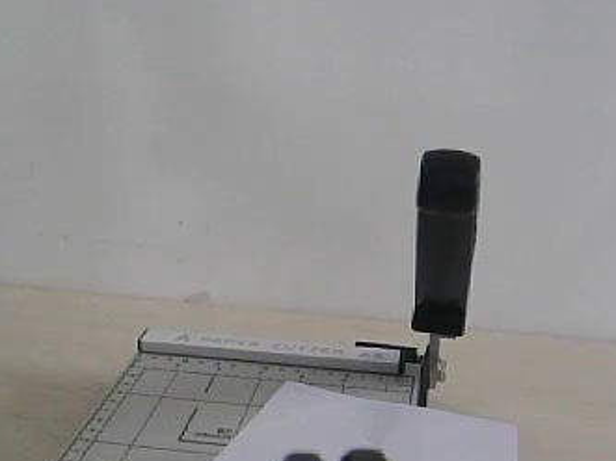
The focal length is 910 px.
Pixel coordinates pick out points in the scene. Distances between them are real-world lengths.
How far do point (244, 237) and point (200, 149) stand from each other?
7.5 cm

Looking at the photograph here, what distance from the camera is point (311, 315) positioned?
72.2cm

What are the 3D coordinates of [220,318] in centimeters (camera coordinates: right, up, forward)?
(-6.8, -6.9, 71.3)

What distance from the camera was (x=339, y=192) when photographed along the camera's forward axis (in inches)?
27.05

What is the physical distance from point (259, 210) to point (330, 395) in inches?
8.44

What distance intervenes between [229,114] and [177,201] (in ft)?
0.27

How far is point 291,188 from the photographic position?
0.69 m

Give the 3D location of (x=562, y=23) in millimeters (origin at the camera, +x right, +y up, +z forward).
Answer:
(170, 138, 614)

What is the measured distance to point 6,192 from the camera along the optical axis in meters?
0.74

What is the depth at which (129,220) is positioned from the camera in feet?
2.40

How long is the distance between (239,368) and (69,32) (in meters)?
0.29

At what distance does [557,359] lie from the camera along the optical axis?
65.4cm

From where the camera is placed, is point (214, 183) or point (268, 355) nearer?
point (268, 355)

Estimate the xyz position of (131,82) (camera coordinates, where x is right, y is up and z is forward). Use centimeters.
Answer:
(-13.1, 10.9, 69.1)

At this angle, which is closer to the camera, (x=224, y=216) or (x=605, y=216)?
(x=605, y=216)

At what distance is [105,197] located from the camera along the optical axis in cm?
72.7

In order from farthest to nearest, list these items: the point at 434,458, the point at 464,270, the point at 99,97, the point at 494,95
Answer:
the point at 99,97 → the point at 494,95 → the point at 434,458 → the point at 464,270

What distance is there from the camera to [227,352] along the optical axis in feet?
1.86

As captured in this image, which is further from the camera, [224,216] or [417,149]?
[224,216]

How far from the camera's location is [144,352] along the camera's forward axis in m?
0.57

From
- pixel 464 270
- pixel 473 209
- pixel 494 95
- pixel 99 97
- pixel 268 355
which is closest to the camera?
pixel 473 209

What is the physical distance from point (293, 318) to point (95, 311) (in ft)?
0.51

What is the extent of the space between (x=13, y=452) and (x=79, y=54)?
0.990 feet
